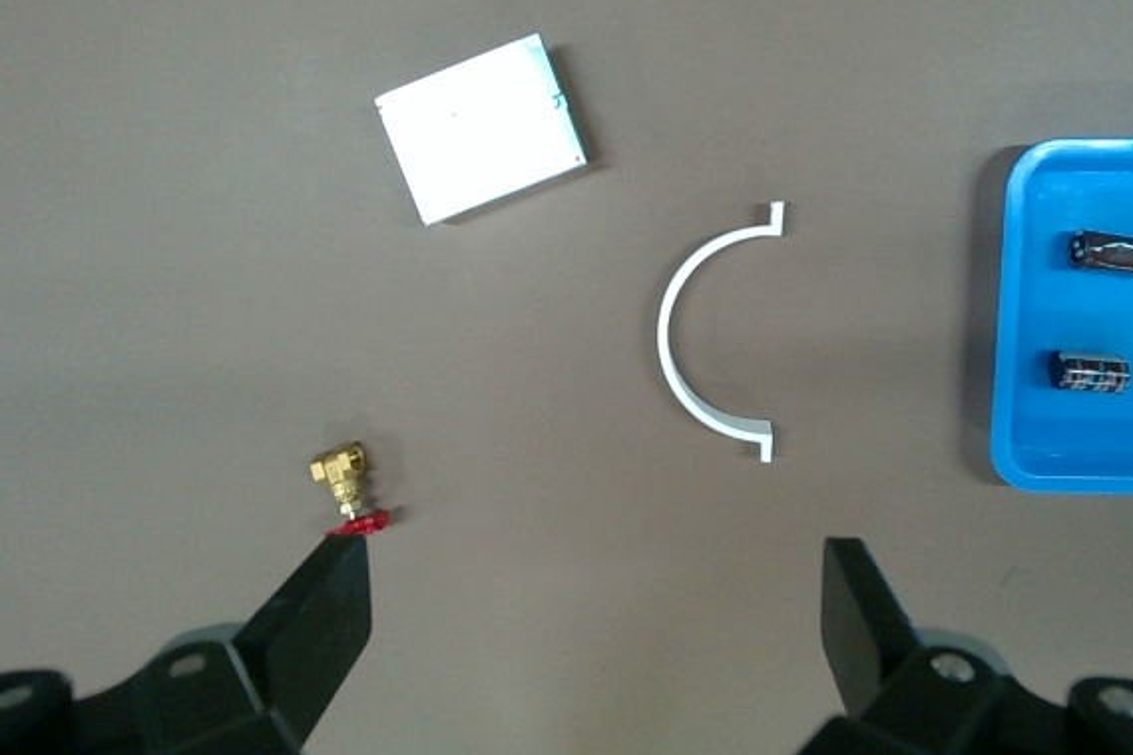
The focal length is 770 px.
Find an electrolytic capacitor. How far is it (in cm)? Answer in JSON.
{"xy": [1072, 369], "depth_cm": 57.1}
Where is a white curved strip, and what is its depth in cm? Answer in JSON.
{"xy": [749, 429], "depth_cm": 59.9}
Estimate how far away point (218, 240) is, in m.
0.619
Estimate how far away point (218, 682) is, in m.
0.102
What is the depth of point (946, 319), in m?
0.597
